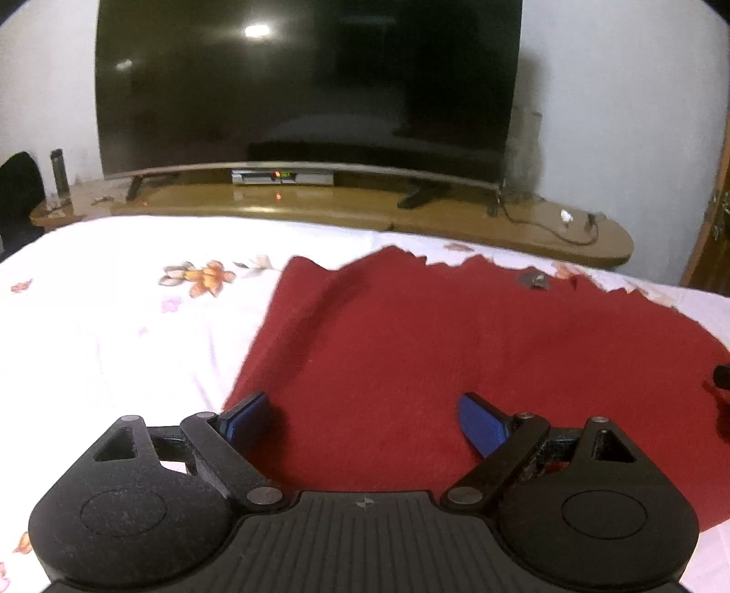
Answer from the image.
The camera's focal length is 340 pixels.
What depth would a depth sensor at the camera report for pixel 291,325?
19.1 cm
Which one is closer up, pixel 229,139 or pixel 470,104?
pixel 470,104
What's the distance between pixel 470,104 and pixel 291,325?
65.9 cm
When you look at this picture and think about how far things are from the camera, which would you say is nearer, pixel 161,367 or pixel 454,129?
pixel 161,367
